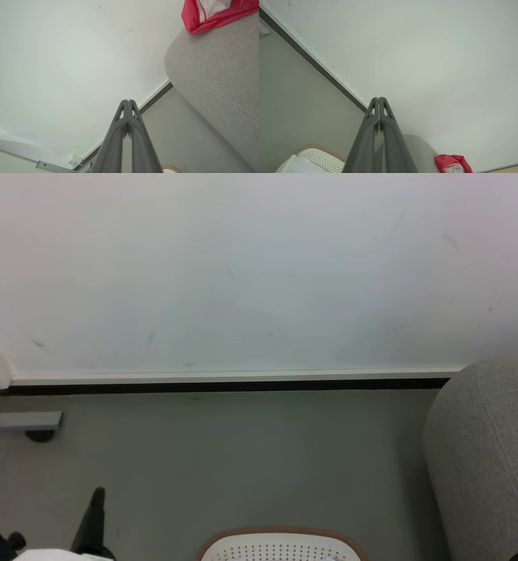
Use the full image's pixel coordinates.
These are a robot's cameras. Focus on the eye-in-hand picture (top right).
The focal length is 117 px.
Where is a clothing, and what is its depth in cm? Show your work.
Location: (451, 163)
Opposite edges: (436, 163), (467, 163)
Size in pixels = 467 - 436 = 31 px
True size ≈ 14.6 cm
Distance from the camera = focal length * true size / size in pixels = 117 * 14.6 / 31 = 55.1 cm
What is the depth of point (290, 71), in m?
0.57
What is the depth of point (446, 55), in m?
0.61
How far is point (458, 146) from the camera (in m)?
1.06
